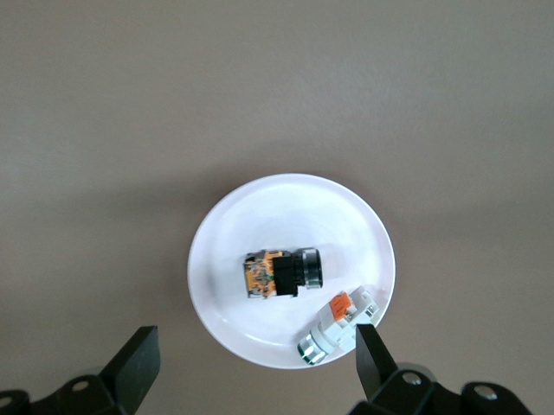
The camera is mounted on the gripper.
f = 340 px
I'm curious how wide the plate @ x=260, y=217 is.
18.8 centimetres
how far is it the switch @ x=281, y=272 to the plate @ x=260, y=217
5.4 centimetres
